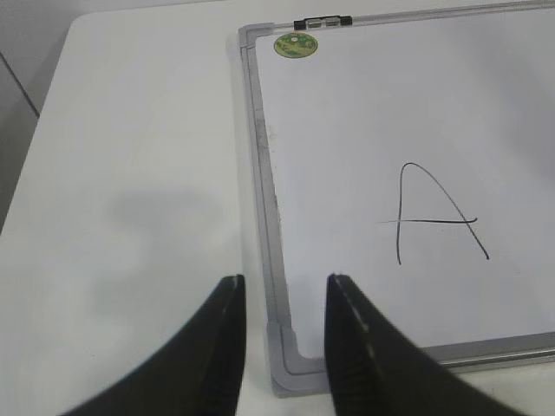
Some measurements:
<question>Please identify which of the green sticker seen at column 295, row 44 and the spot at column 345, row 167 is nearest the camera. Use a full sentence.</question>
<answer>The nearer to the camera, of the green sticker seen at column 295, row 44 and the spot at column 345, row 167, is the spot at column 345, row 167.</answer>
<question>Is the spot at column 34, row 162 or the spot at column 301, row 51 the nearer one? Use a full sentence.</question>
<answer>Weighing the spot at column 34, row 162 against the spot at column 301, row 51 for camera distance, the nearer is the spot at column 34, row 162.</answer>
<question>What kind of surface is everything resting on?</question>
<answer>It is a plain, slightly shiny white surface, like a tabletop.</answer>
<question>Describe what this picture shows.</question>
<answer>A gripper's two dark fingers reach over a grey-framed whiteboard with a black letter A drawn on it, lying on a white surface.</answer>
